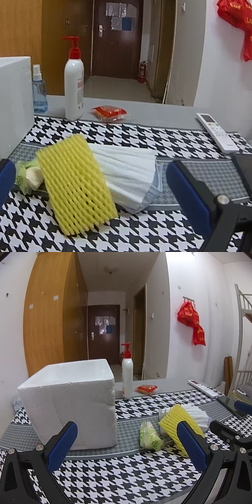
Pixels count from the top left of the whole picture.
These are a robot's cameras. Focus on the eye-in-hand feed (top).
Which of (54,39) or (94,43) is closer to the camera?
(54,39)

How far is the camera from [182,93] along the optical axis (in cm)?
166.5

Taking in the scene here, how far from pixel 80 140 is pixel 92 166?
35mm

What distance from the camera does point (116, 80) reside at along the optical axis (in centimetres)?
374.3

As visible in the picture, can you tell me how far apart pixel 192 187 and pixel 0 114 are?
0.275 m

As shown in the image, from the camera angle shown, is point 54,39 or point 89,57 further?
point 89,57

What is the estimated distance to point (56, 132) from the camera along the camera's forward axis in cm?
37.5

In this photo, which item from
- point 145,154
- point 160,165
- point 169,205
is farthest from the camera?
point 160,165

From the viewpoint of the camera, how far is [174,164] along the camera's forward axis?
10.8 cm

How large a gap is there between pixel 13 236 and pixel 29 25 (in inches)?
59.70

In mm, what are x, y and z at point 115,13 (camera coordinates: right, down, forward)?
(-123, -2308, 3244)

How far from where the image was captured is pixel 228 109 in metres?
1.402

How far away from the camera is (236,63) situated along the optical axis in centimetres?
122.3

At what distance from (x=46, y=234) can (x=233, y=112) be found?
1.644 metres

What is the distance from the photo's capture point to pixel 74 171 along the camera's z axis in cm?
19.8

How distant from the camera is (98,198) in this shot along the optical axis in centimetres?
19.0

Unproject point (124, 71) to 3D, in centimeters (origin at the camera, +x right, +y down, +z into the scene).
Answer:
(-0.9, -118.0, 383.5)
